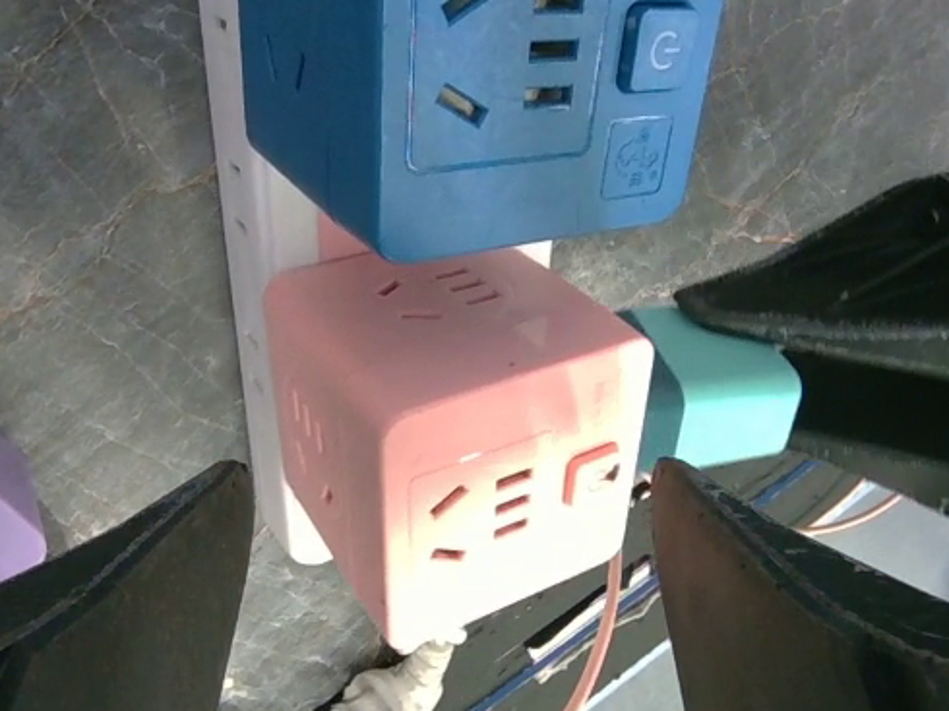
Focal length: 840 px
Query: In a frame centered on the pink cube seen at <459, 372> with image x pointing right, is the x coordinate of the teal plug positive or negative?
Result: Positive.
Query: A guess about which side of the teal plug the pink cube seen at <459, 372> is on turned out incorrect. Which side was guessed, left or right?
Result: Right.
